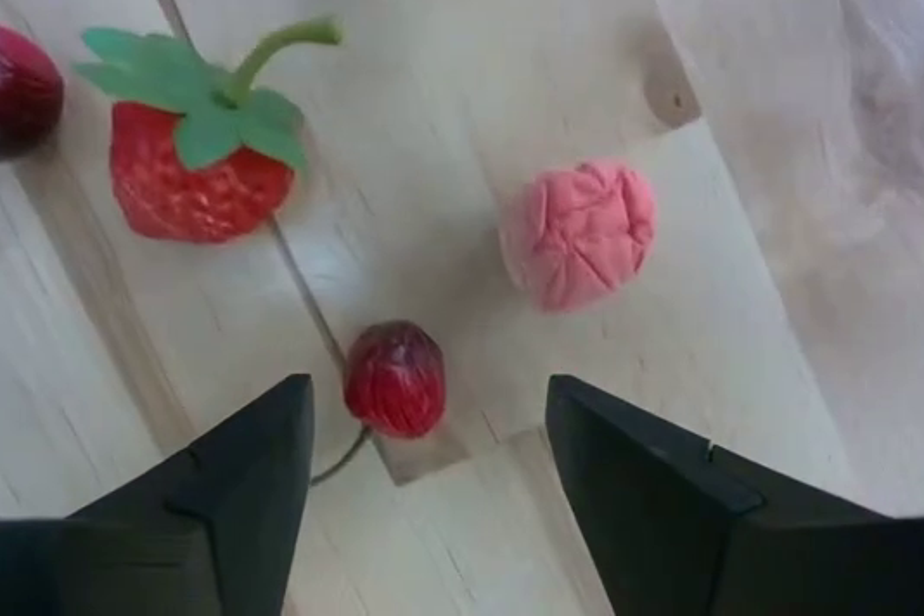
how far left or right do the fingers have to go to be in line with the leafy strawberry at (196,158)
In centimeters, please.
left 4.0 centimeters
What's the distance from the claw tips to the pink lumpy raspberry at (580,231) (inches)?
1.6 inches
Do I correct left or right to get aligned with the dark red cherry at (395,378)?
left
